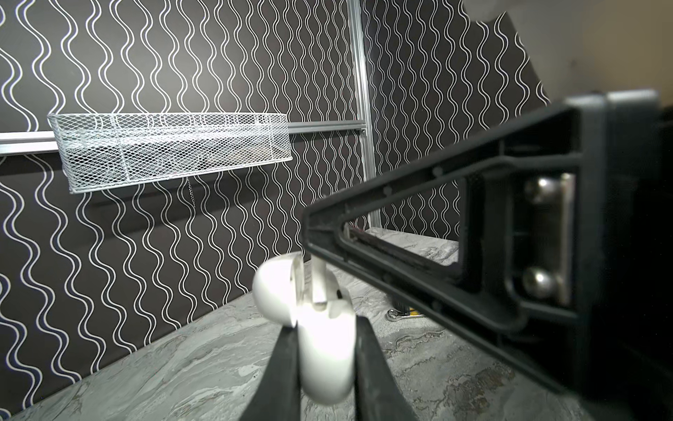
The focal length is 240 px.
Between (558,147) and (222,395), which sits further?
(222,395)

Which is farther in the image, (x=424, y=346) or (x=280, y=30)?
(x=280, y=30)

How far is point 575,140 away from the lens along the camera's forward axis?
53mm

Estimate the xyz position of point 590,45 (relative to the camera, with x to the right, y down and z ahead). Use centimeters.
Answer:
(7.6, -4.1, 6.9)

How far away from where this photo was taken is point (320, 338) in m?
0.074

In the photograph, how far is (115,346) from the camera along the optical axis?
47.5 cm

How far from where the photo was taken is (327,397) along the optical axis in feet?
0.243

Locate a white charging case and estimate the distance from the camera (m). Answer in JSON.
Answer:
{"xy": [326, 357], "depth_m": 0.073}

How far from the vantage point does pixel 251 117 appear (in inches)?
20.44

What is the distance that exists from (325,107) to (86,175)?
2.165 feet

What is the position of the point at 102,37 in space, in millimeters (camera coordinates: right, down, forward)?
(-444, -289, 455)

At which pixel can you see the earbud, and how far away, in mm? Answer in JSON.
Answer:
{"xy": [320, 288], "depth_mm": 88}

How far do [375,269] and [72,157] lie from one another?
0.482 m

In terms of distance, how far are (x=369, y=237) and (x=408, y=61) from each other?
85.0 centimetres

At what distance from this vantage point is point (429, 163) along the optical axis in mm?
68

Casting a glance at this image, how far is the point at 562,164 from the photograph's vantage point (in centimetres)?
5.3

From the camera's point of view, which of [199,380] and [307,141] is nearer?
[199,380]

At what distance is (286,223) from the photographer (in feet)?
2.445
